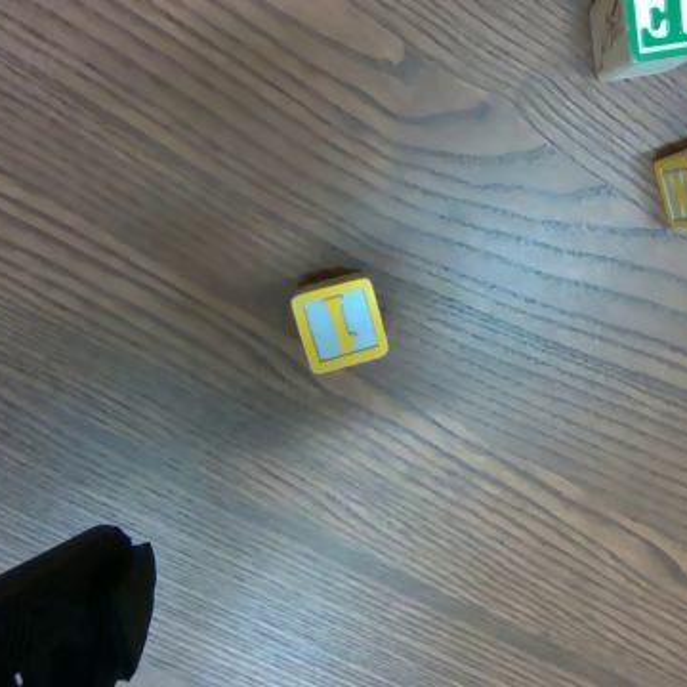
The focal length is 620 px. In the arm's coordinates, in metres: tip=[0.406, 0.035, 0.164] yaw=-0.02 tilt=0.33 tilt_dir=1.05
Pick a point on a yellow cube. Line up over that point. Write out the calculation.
Yellow cube: pixel (340, 327)
Spot straight below the gripper: (370, 358)
Offset right in the image ≈ -0.011 m
Offset up in the image ≈ 0.018 m
Image right, in the arm's axes = (cos(yaw), sin(yaw)) = (cos(-0.02), sin(-0.02)) = (1.000, -0.020)
Image up, in the arm's axes = (-sin(yaw), cos(yaw)) = (0.020, 1.000)
Move = offset right × image right + offset up × image up = -0.011 × (1.000, -0.020) + 0.018 × (0.020, 1.000) = (-0.011, 0.018) m
Target = tip + move = (0.406, 0.035) + (-0.011, 0.018) = (0.395, 0.053) m
Distance to move = √((-0.011)² + 0.018²) = 0.021 m
Lined up to begin with (within 0.02 m)? 0.021 ≥ 0.02, so no
